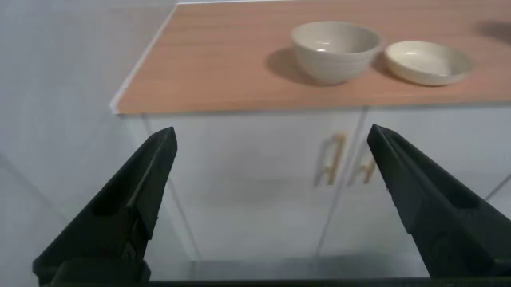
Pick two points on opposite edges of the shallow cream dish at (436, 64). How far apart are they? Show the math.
Actual span: about 14.9 cm
Opposite edges: (386, 60), (471, 67)
Apparent span = sqrt((471 - 386)^2 + (67 - 60)^2) = 85 px
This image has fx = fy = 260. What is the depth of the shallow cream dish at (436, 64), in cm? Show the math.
Depth = focal length * actual span / apparent span = 260 * 14.9 / 85 = 45.6 cm
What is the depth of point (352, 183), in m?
0.57
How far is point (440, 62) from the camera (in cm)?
45.7
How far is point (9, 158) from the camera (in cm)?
19.8
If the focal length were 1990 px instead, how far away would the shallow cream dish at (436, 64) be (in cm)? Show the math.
Depth = focal length * actual span / apparent span = 1990 * 14.9 / 85 = 348.8 cm
